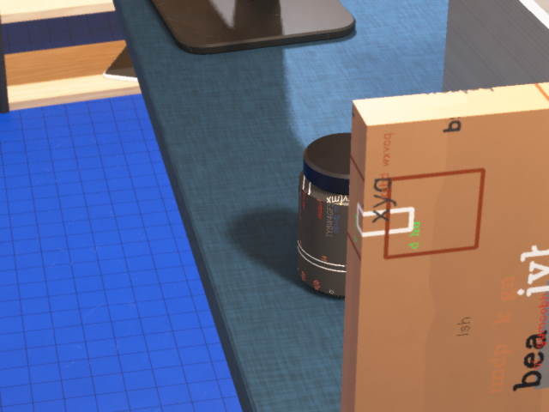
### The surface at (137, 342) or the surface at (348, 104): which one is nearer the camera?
the surface at (348, 104)

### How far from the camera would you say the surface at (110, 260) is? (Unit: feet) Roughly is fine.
7 ft

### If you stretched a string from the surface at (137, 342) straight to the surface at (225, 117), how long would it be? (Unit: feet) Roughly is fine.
3 ft

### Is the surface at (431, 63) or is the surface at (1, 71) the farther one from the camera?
the surface at (1, 71)

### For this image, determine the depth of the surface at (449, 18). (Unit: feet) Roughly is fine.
4 ft

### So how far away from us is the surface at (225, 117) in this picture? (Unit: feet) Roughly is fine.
4 ft

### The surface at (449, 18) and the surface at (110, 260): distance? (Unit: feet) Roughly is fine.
4 ft

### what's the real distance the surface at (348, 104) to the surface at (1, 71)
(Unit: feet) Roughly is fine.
5 ft

